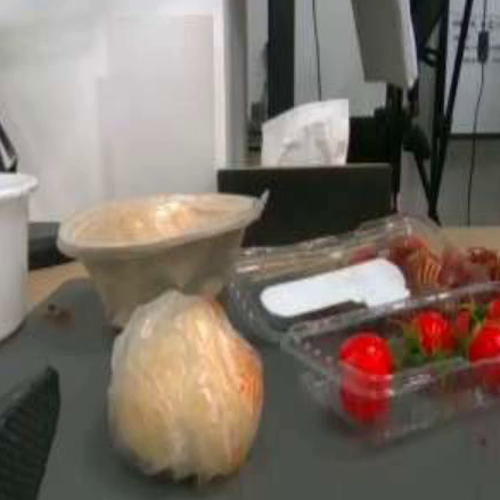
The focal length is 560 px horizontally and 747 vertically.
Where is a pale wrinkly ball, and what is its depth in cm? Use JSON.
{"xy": [183, 398], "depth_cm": 24.9}
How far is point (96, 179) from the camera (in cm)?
83.2
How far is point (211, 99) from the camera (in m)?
0.758
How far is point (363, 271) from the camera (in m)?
0.453
